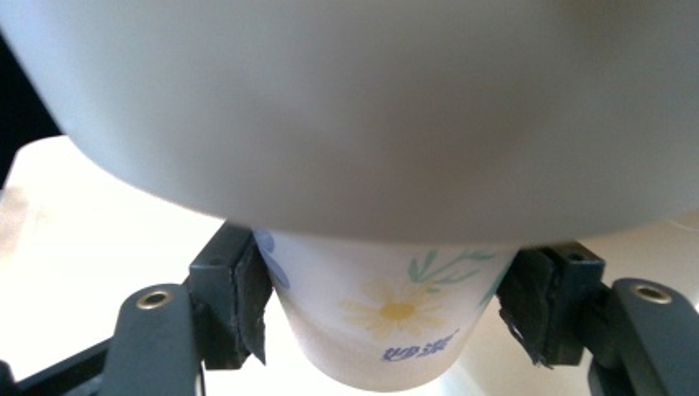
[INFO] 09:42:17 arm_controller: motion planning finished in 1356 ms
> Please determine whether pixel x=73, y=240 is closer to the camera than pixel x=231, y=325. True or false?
false
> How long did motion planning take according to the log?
1356 ms
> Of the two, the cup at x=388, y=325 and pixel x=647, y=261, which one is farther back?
pixel x=647, y=261
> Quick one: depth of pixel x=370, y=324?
6.7 centimeters
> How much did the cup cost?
I can't tell the cup's price from the photo.
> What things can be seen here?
There is a white cup with a floral print, two dark gripper jaws, a large smooth grey-white shape and a bright pale surface.
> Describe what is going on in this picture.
A gripper with two dark jaws is holding a white paper cup decorated with flowers and some blue writing. A large, smooth grey-white shape fills the top of the view. Below the cup is a very bright, pale surface, with a dark area in the upper left corner.
